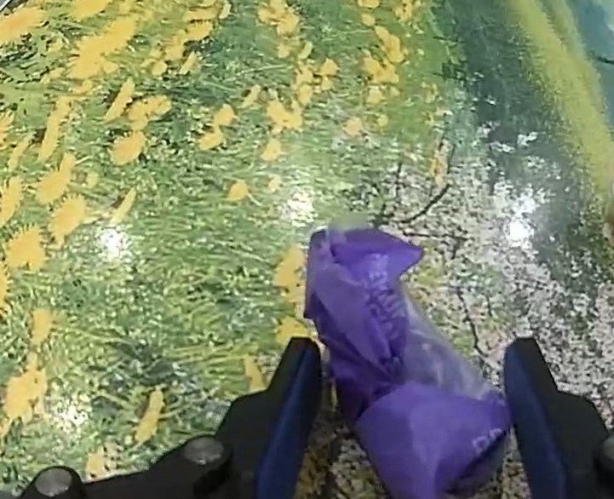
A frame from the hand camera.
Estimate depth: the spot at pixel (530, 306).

0.156 m, roughly.

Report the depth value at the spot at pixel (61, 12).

Looks like 0.215 m.

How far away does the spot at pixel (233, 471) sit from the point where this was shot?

I'd estimate 0.079 m.

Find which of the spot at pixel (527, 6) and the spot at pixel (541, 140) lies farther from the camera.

It would be the spot at pixel (527, 6).

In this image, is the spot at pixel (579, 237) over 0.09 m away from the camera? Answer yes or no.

yes

